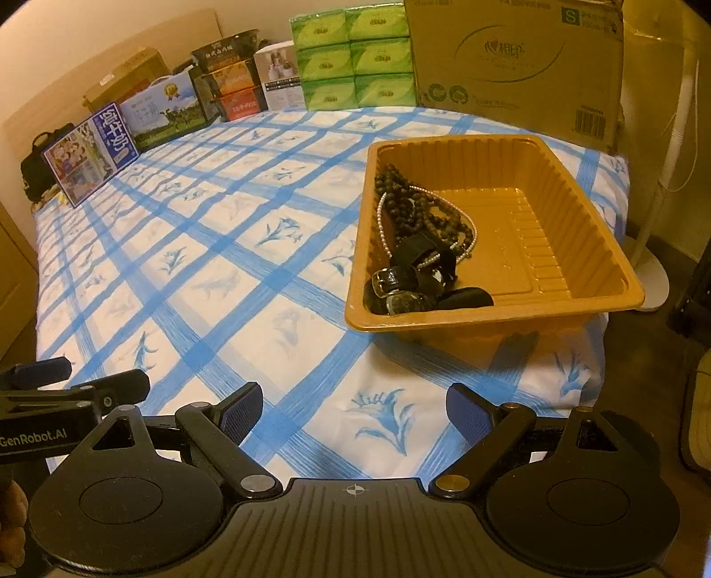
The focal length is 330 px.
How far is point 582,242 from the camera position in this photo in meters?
0.237

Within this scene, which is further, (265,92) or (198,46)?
(198,46)

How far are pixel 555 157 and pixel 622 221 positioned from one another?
0.552ft

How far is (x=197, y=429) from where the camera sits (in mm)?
75

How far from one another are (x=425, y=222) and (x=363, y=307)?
0.151 m

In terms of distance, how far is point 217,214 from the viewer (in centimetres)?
45.0

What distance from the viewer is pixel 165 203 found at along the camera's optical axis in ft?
1.705

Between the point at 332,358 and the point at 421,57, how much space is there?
0.614m

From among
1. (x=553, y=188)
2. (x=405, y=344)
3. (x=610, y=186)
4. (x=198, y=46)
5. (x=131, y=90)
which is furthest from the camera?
(x=198, y=46)

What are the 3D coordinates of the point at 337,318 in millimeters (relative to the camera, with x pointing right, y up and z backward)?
(-16, -10, -290)

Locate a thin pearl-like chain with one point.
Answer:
[382, 222]

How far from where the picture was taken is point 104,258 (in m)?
0.450

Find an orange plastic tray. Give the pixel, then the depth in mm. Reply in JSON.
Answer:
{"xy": [578, 249], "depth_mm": 244}

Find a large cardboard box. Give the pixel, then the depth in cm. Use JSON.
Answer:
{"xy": [511, 58], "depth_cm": 39.9}

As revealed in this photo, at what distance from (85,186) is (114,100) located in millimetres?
722

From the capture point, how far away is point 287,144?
0.575m

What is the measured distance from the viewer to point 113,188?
0.698 meters

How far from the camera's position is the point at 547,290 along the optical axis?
26.6cm

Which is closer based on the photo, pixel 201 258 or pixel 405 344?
pixel 405 344

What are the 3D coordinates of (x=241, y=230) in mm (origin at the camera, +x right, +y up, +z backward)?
(-147, 99, -408)
